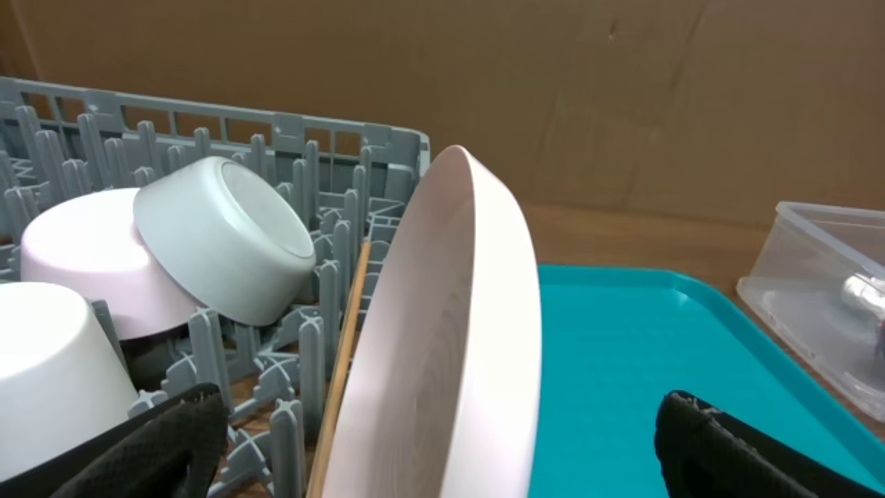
lateral correction for the large teal plastic serving tray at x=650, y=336:
18 cm right
end effector approach offset of the large teal plastic serving tray:
25 cm
the large round white plate at x=452, y=451 camera depth:
7 cm
